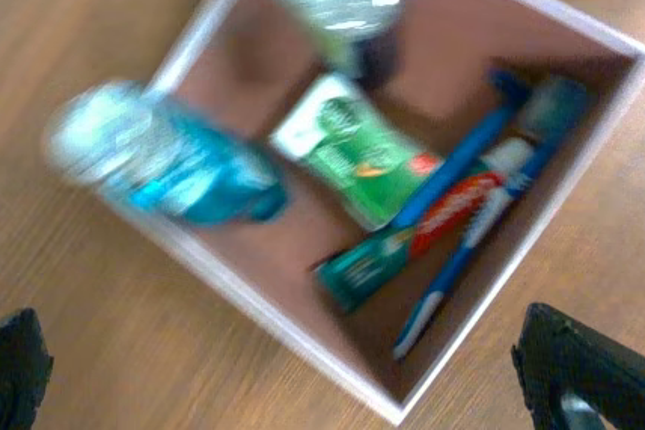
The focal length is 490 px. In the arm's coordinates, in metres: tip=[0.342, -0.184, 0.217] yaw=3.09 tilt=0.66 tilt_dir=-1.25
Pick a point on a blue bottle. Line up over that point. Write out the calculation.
Blue bottle: pixel (136, 148)
Going straight down, the gripper lands at: (377, 266)
Offset right in the image ~ -0.068 m
Offset up in the image ~ 0.048 m
Image right, in the arm's axes = (cos(yaw), sin(yaw)) = (cos(3.09), sin(3.09)) = (-0.999, 0.052)
Image up, in the arm's axes = (-sin(yaw), cos(yaw)) = (-0.052, -0.999)
Move = offset right * image right + offset up * image up = -0.068 * (-0.999, 0.052) + 0.048 * (-0.052, -0.999) = (0.065, -0.051) m
New position = tip + move = (0.342, -0.184) + (0.065, -0.051) = (0.407, -0.235) m
Length of the move = sqrt(0.065**2 + (-0.051)**2) = 0.083 m
Lined up before the move (within 0.02 m)? 0.083 >= 0.02, so no
